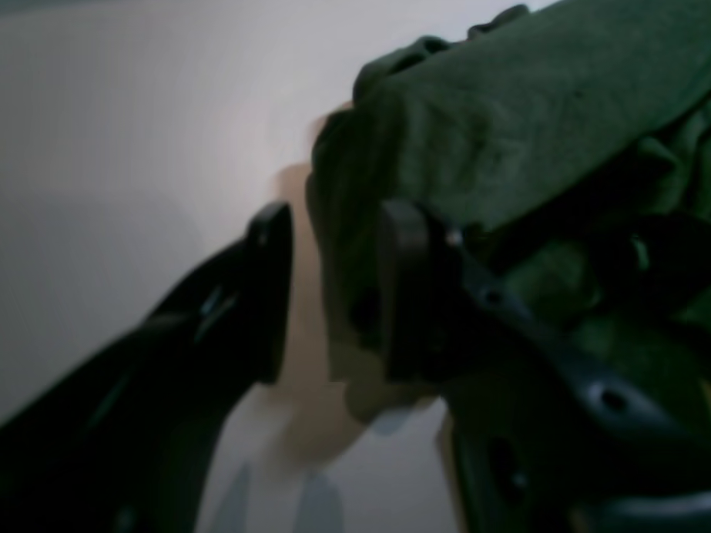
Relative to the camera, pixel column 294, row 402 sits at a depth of 174 mm.
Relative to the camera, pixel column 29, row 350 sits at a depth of 159 mm.
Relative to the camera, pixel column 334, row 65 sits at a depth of 274 mm.
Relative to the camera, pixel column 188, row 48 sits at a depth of 250 mm.
